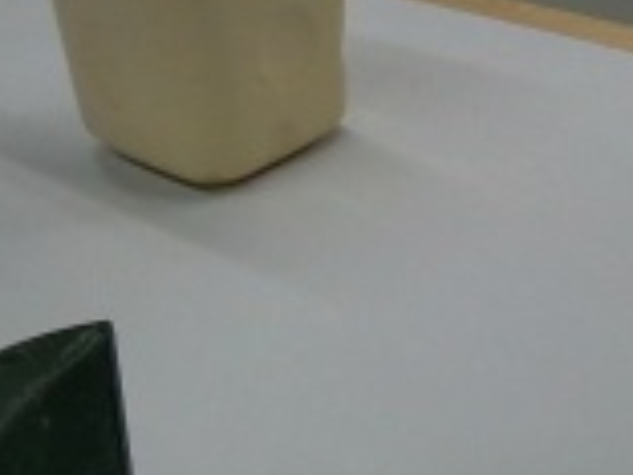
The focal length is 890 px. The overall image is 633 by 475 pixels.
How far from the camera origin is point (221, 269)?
282 mm

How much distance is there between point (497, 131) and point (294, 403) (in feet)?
0.571

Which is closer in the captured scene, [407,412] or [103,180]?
[407,412]

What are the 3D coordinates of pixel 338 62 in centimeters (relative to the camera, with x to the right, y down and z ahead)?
(1.0, -6.5, 33.8)

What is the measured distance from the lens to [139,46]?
0.301 m

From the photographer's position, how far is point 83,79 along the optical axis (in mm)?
336

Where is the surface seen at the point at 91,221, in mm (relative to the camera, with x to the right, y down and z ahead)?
(-74, -5, 314)

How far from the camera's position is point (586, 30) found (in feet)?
1.657

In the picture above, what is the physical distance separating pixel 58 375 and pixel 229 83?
0.230 metres

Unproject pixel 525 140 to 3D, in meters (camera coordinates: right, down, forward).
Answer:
(0.084, -0.039, 0.347)

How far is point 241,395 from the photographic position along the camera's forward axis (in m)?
0.230

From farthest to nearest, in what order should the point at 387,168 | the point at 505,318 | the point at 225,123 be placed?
the point at 387,168 → the point at 225,123 → the point at 505,318

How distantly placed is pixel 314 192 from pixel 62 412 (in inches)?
9.52

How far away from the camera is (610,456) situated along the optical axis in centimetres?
20.0

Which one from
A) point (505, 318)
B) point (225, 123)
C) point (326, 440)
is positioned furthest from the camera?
point (225, 123)

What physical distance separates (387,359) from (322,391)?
0.021 meters

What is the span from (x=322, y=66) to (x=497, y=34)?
0.159m

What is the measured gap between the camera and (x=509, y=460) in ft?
0.663

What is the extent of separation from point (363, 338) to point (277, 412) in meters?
0.036

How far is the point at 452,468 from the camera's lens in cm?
20.2

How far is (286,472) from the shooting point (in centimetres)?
20.6

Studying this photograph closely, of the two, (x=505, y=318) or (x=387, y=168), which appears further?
(x=387, y=168)

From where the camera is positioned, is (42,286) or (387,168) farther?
(387,168)
